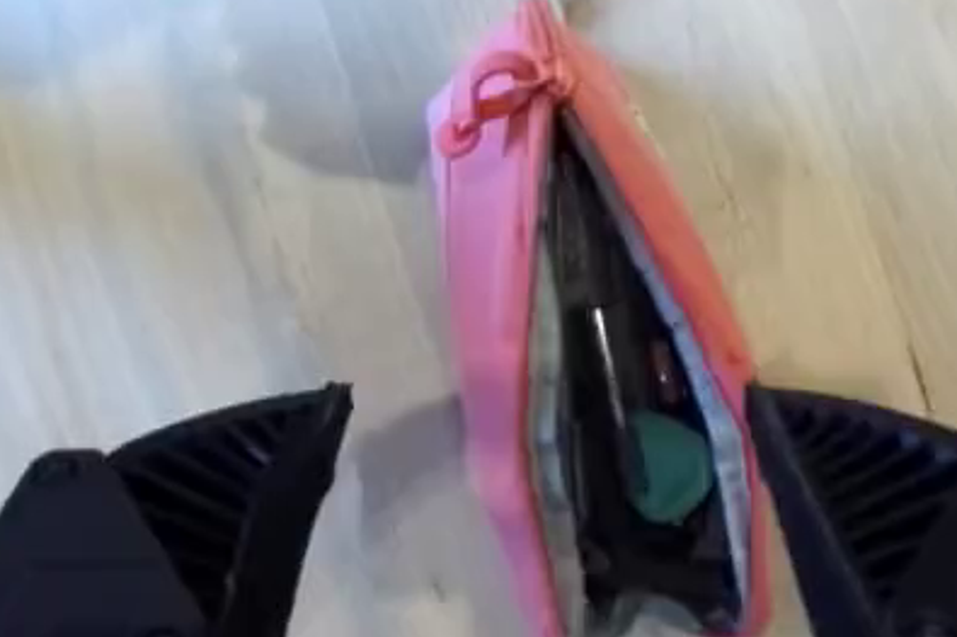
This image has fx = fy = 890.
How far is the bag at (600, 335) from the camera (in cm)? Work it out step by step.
Real span ≈ 20.2 cm
Opposite edges: (563, 28), (634, 617)
Span in pixels = √((634 - 563)² + (617 - 28)²) = 593 px
Distance = focal length × real span / span in pixels = 890 × 20.2 / 593 = 30.3 cm
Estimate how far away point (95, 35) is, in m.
0.364
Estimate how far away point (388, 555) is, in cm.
36.0
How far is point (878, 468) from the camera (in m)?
0.147
